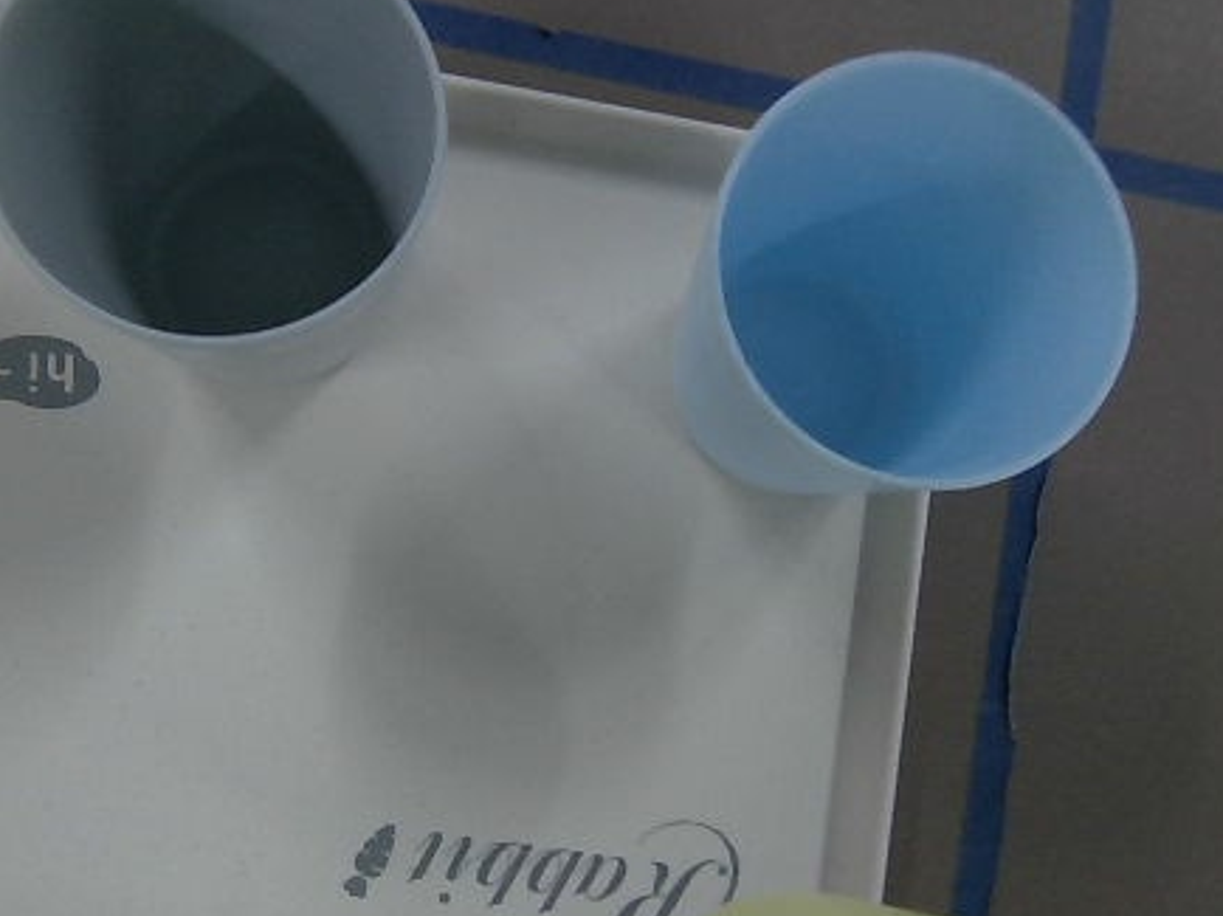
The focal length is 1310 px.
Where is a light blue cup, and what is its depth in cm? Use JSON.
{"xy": [911, 319], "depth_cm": 29.1}
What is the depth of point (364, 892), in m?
0.29
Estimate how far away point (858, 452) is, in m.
0.30
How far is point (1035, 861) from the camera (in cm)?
30.8
